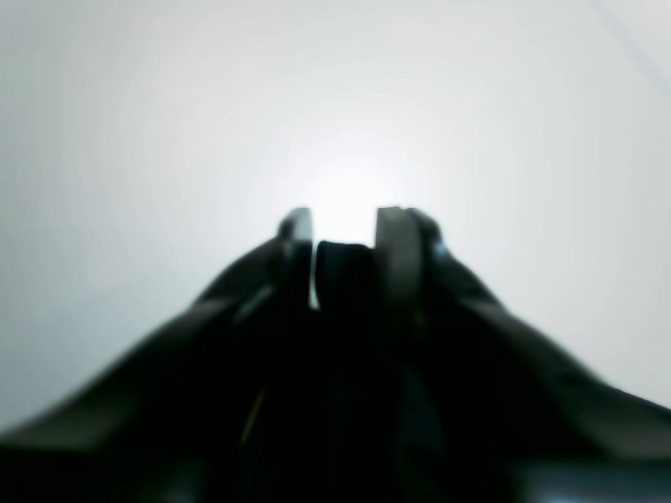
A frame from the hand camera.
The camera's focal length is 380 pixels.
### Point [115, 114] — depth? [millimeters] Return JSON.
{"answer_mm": 164}

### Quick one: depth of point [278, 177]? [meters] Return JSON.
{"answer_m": 0.169}

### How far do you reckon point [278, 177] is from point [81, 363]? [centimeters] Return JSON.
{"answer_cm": 10.1}

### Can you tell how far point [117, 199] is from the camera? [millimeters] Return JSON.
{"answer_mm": 152}

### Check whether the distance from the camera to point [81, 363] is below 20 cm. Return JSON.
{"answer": true}

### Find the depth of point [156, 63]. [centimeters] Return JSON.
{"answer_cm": 17.7}

